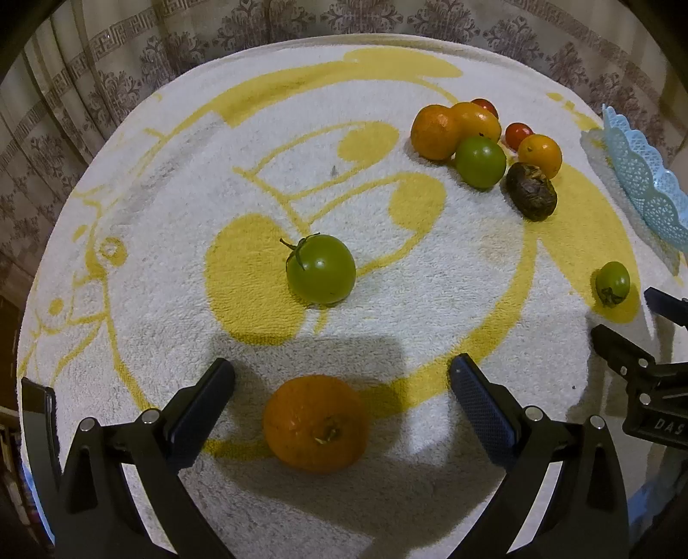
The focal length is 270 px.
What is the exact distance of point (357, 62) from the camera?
0.228 m

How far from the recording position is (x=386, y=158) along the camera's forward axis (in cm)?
15.8

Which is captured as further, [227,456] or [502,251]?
[502,251]

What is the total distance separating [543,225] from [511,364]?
97 mm

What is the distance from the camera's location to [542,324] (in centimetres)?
10.9

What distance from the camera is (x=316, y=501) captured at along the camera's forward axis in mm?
84

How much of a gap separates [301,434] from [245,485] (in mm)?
52

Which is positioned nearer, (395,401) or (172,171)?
(395,401)

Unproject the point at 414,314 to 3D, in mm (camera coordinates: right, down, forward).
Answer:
(33, 14, 117)

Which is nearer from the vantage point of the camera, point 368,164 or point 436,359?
point 436,359

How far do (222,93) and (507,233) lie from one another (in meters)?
0.293

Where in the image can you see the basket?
[645, 184]

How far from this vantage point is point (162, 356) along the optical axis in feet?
0.361

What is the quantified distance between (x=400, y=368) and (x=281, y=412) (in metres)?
0.054

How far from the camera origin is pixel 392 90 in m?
0.196

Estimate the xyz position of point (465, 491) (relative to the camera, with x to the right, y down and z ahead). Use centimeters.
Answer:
(5.5, 9.2, 8.1)

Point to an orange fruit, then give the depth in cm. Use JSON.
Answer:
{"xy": [316, 423], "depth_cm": 7.6}

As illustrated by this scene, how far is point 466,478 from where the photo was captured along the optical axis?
8.3 centimetres

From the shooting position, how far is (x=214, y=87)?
0.722 ft

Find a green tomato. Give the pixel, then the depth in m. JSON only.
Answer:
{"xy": [320, 268], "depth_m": 0.103}
